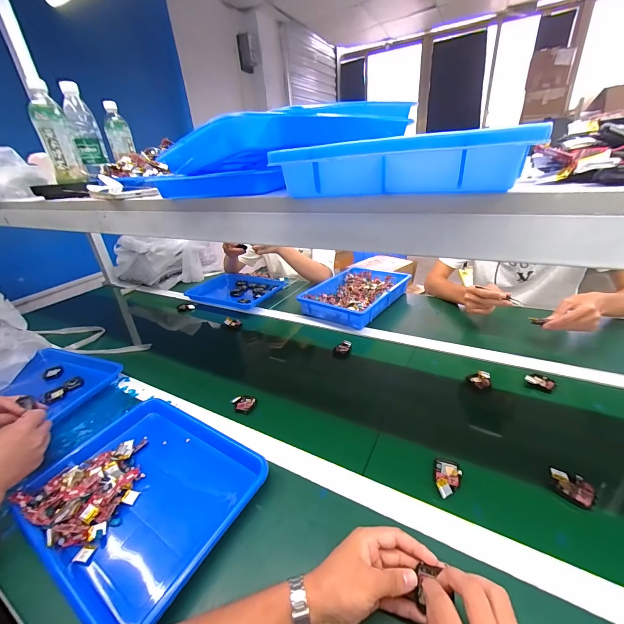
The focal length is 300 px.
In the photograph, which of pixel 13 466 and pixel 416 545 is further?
pixel 13 466

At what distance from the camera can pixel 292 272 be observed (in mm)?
1275

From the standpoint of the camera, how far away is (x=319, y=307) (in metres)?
0.91

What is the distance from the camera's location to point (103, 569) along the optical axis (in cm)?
38.2

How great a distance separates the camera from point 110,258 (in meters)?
1.28

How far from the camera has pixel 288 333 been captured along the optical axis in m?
1.22

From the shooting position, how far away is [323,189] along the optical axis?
0.924 ft

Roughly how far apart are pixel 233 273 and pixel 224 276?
0.05 meters

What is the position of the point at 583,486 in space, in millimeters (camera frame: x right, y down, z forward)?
(377, 243, 416)

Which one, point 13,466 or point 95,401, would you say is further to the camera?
point 95,401

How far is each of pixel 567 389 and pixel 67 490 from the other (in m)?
0.90

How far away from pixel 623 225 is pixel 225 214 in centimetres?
36.2

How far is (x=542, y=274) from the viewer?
0.91 m

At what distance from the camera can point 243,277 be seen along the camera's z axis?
4.077 feet

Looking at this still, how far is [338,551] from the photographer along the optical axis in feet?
1.09

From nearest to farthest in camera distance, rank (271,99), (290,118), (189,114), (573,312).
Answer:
1. (290,118)
2. (573,312)
3. (189,114)
4. (271,99)

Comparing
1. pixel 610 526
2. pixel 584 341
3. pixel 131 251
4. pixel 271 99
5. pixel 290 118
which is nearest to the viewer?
pixel 290 118

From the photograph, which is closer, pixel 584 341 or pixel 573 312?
pixel 573 312

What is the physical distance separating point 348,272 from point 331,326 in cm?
29.5

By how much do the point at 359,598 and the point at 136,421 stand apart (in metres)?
0.49

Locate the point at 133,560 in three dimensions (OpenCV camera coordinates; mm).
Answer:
(-231, 323, 389)

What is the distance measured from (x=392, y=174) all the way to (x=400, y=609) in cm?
43.4

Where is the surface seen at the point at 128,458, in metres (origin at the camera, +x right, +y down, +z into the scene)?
(-0.315, 0.250, 0.513)
